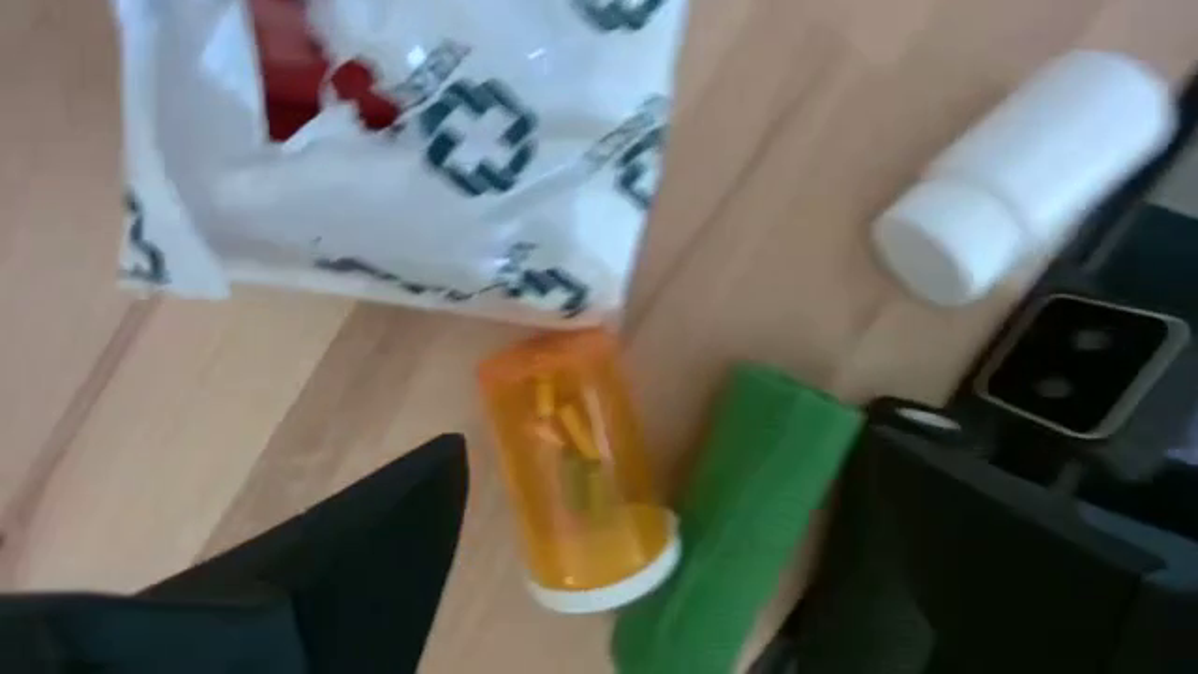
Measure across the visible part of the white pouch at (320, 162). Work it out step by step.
Physical span ≈ 11.7 cm
Edges: (122, 162), (661, 162)
Apparent span = 661 - 122 = 539 px
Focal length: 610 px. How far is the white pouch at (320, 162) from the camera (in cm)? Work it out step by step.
Distance = focal length * physical span / apparent span = 610 * 11.7 / 539 = 13.2 cm
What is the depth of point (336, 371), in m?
0.17
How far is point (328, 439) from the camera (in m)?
0.18
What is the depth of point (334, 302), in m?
0.17
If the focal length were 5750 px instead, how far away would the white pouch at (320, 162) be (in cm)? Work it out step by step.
Distance = focal length * physical span / apparent span = 5750 * 11.7 / 539 = 124.8 cm
